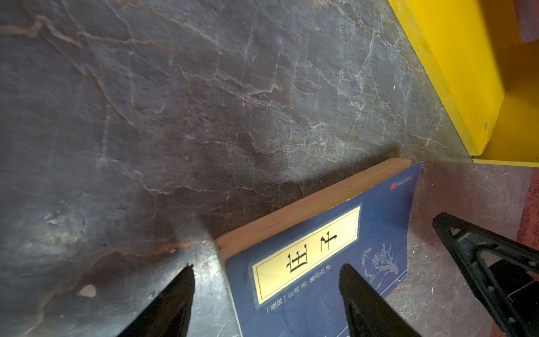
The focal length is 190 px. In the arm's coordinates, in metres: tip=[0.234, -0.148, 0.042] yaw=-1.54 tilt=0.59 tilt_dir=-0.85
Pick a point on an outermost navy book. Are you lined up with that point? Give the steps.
Outermost navy book: at (283, 274)
Going straight down, the gripper lands at: (254, 262)
Offset right in the picture ≈ 0.023 m
Offset up in the picture ≈ -0.017 m
Picture right, in the arm's axes = (cos(yaw), sin(yaw)) = (cos(-1.54), sin(-1.54)) = (0.031, -1.000)
Picture up, in the arm's axes = (-sin(yaw), cos(yaw)) = (1.000, 0.031)
Move = offset right * picture right + offset up * picture up = 0.023 * (0.031, -1.000) + (-0.017) * (1.000, 0.031) = (-0.016, -0.024) m
Target = tip + move = (0.234, -0.148) + (-0.016, -0.024) = (0.218, -0.172) m
Distance to move = sqrt((-0.016)^2 + (-0.024)^2) = 0.029 m
Lined up (within 0.02 m)? 0.029 >= 0.02, so no
